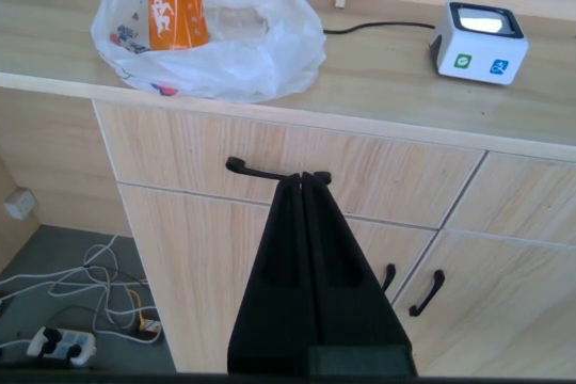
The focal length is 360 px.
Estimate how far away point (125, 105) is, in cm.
41.0
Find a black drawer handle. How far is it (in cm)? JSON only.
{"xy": [438, 276], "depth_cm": 54.9}
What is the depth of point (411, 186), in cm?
44.0
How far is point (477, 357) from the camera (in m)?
0.728
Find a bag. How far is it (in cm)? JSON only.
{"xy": [256, 64], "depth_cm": 31.8}
